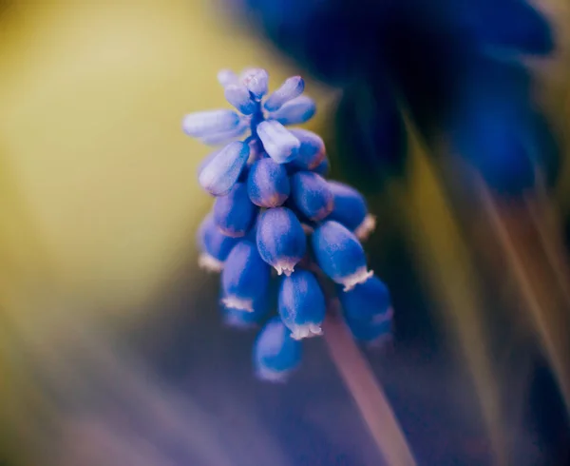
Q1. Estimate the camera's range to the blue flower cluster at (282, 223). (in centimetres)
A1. 7.0 centimetres

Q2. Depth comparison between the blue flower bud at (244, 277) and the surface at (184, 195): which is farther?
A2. the surface at (184, 195)

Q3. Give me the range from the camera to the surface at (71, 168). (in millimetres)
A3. 96 millimetres

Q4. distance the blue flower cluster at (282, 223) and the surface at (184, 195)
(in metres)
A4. 0.029 metres

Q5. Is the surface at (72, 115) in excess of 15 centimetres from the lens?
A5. nope

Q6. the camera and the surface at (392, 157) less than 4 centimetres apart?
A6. nope

